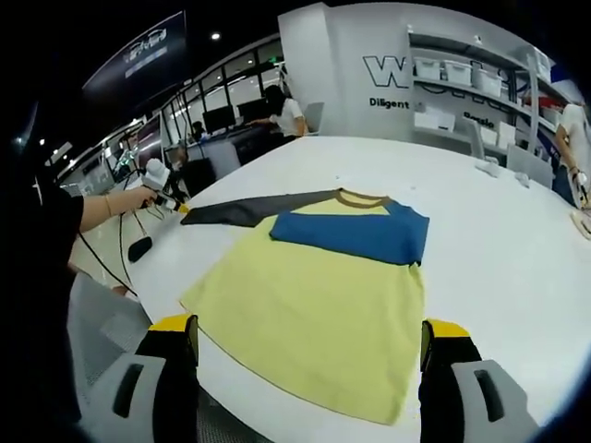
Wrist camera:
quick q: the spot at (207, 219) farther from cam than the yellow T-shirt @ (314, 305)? yes
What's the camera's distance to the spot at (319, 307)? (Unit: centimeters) about 25.1 centimeters
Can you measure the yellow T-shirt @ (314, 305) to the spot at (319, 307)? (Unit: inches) about 0.3 inches
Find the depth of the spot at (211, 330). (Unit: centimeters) about 23.4 centimeters
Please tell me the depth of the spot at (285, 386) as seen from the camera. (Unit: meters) about 0.171 meters
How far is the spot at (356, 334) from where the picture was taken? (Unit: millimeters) about 213 millimeters
